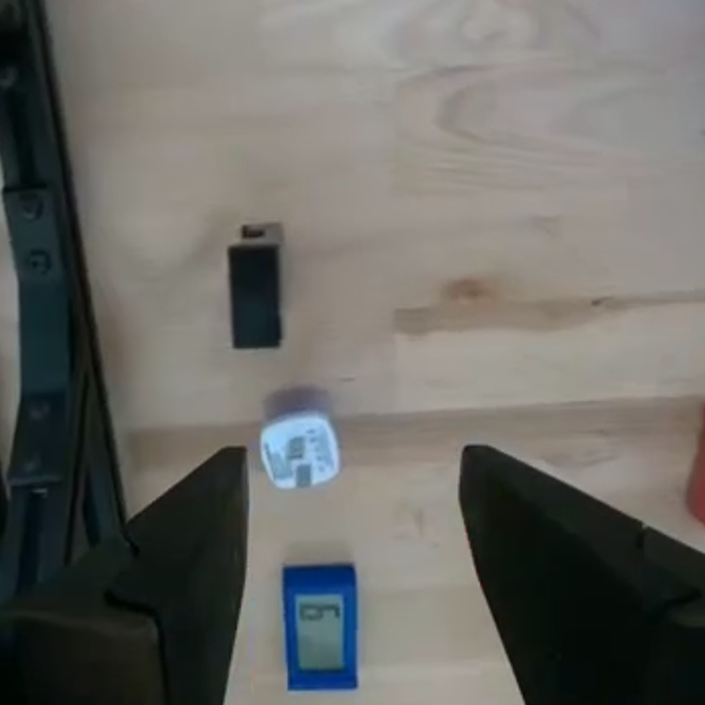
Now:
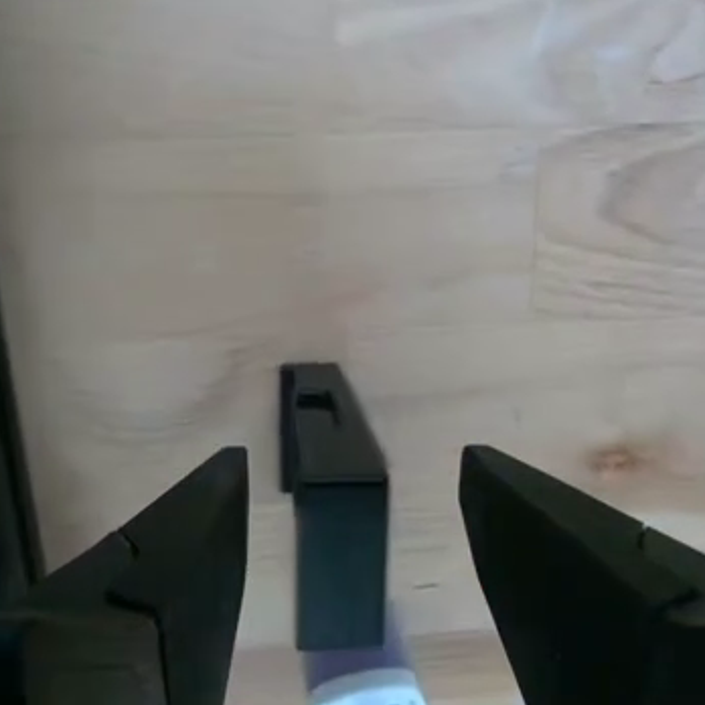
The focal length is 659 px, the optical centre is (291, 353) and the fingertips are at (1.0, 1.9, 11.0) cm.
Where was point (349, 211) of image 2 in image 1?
[278, 128]
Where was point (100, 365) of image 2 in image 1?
[133, 230]
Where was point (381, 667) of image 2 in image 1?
[306, 409]
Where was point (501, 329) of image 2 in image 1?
[379, 201]
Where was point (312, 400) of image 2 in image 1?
[262, 248]
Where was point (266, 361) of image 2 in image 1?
[233, 224]
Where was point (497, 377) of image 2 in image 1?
[379, 232]
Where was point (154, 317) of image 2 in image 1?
[165, 197]
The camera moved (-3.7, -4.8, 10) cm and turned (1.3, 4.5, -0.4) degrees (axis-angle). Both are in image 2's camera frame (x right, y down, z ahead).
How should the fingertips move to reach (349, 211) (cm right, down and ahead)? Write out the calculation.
In image 1: (278, 128)
Lens distortion: small
With the camera's turn undone = (278, 128) rotated by (-1.3, -4.5, 0.4) degrees = (228, 143)
Parallax in x = 228 - 349 = -121 px
Pixels from centre = 228 - 291 = -63 px
Depth = (focal length · move right - pixels from centre · move ahead) / parallax = (659 · (-3.7) - (-63) · 10) / (-121) = (-2438.3 - (-630)) / (-121) = -1808.3 / (-121) = 14.9 cm
Right of the camera = (x - centre x) · depth / focal length = (349 - 291) · 14.9 / 659 = 1.3 cm
Down from the camera = (y - centre y) · depth / focal length = (211 - 353) · 14.9 / 659 = -3.2 cm
Offset = (right, down, depth) - fingertips = (1.3, -3.2, 14.9) - (1.0, 1.9, 11.0) = (0.3, -5.1, 3.9) cm
Is that point where the fingertips would close? no
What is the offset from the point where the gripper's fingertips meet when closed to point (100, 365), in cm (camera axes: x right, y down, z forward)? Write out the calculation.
In image 1: (133, 230)
Lens distortion: small
With the camera's turn undone = (133, 230) rotated by (-1.3, -4.5, 0.4) degrees = (79, 242)
Parallax in y = 242 - 365 = -123 px
Pixels from centre = 242 - 353 = -111 px
Depth = (focal length · move down - pixels from centre · move ahead) / parallax = (659 · (-4.8) - (-111) · 10) / (-123) = (-3163.2 - (-1110)) / (-123) = -2053.2 / (-123) = 16.7 cm
Right of the camera = (x - centre x) · depth / focal length = (100 - 291) · 16.7 / 659 = -4.8 cm
Down from the camera = (y - centre y) · depth / focal length = (365 - 353) · 16.7 / 659 = 0.3 cm
Offset = (right, down, depth) - fingertips = (-4.8, 0.3, 16.7) - (1.0, 1.9, 11.0) = (-5.8, -1.6, 5.7) cm
Is that point where the fingertips would close? no
